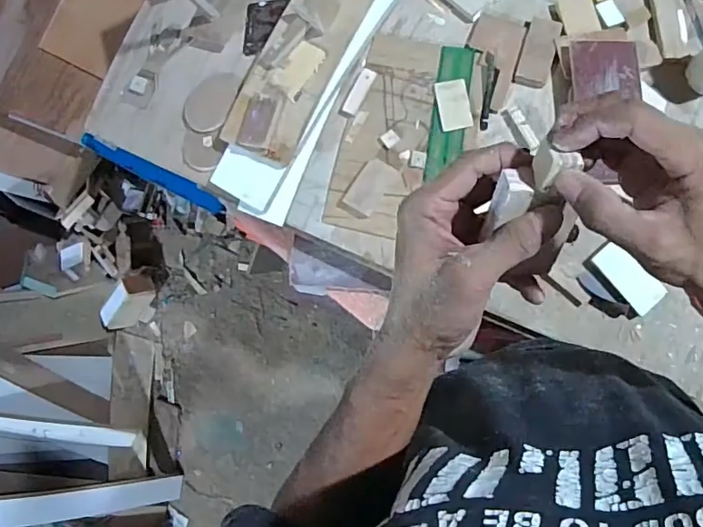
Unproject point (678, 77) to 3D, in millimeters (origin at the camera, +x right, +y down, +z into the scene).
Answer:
(443, -272, 656)

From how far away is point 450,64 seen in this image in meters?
0.726

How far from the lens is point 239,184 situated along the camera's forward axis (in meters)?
0.768

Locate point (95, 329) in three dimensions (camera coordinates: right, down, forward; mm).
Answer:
(-814, 189, 1608)

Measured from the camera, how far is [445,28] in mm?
735

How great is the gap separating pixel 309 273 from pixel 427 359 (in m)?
0.523

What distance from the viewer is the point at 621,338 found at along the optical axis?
66.9cm

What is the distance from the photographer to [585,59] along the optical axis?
653 millimetres

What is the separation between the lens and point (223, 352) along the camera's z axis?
159.5cm

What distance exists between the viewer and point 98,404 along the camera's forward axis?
64.91 inches

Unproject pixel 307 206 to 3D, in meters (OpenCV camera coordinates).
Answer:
(-0.062, -0.077, 0.773)

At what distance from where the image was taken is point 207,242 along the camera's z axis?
1609mm

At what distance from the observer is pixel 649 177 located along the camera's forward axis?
29.1 cm
